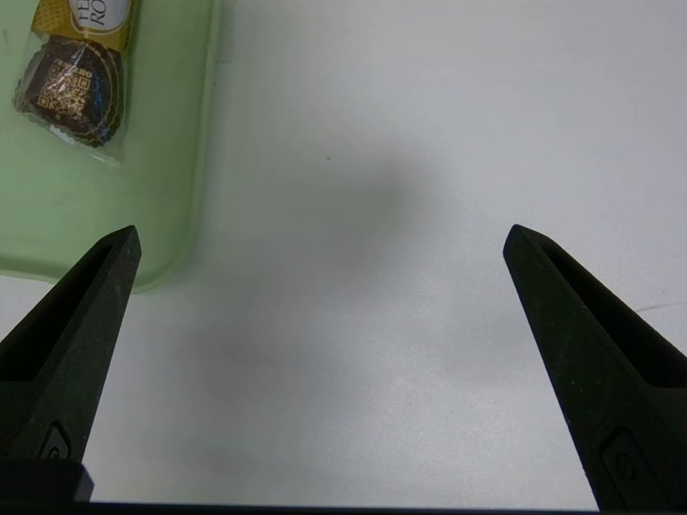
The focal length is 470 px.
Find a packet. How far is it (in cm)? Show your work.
Location: (71, 86)
Edge pixels: (21, 70), (125, 82)
Apparent size = sqrt((125 - 21)^2 + (82 - 70)^2) = 105 px
Real size: about 4.4 cm
Distance from the camera = focal length * real size / apparent size = 470 * 4.4 / 105 = 19.7 cm
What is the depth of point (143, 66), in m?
0.217
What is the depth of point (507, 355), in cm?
21.0
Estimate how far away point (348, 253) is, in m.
0.215
